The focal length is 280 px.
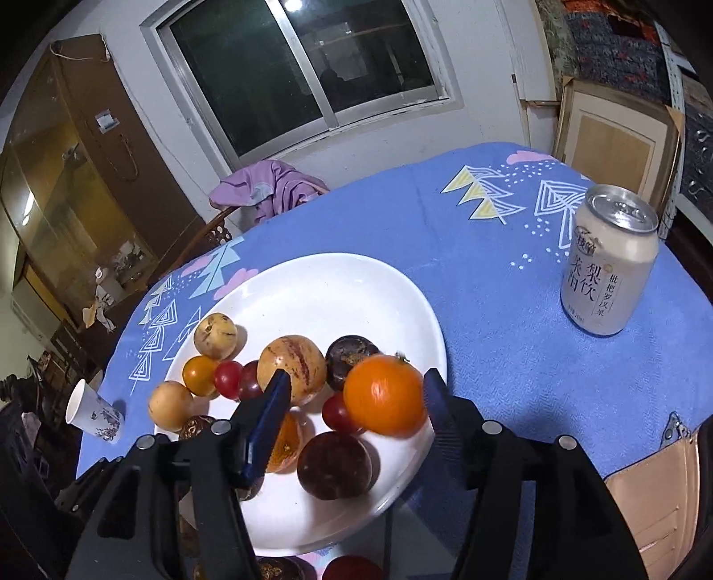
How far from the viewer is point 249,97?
96.0cm

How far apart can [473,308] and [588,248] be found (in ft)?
0.336

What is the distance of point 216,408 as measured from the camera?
213 mm

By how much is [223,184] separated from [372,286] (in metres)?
0.993

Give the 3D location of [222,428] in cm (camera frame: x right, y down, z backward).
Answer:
(-4.3, 3.9, -7.3)

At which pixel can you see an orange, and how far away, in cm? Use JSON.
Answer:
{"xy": [384, 395], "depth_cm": 12.7}

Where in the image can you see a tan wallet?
(655,495)

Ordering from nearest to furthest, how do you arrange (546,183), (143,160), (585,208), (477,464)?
(477,464)
(585,208)
(546,183)
(143,160)

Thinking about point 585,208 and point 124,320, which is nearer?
point 585,208

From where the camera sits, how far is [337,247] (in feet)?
1.054

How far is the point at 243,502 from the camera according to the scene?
5.72 inches

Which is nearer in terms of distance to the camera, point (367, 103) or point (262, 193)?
point (262, 193)

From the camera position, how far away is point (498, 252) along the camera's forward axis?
0.746 ft

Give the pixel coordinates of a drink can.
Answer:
(608, 263)

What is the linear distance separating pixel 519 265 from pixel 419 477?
187mm

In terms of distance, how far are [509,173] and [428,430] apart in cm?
33.9

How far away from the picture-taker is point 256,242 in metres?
0.407

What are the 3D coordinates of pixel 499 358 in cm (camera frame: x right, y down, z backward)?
(9.6, 3.7, -16.7)

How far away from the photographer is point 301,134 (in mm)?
1108

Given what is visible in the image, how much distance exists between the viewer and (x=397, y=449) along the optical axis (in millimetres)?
137
